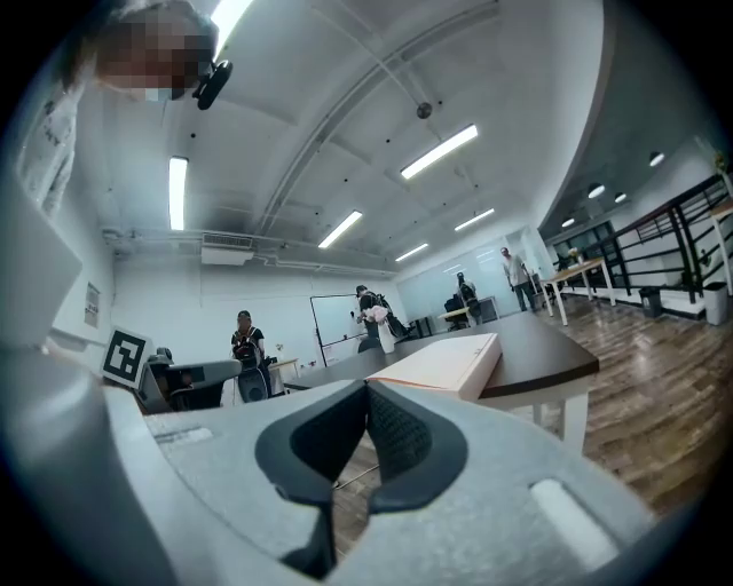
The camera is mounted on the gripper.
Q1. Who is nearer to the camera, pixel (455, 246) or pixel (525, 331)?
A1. pixel (525, 331)

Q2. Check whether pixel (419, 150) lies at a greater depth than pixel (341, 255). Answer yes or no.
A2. no

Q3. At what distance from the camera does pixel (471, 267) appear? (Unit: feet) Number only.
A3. 17.5

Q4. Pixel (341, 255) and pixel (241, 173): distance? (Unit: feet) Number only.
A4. 12.0

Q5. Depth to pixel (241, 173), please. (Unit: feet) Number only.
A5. 6.9

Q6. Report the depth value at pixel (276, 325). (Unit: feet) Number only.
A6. 12.3

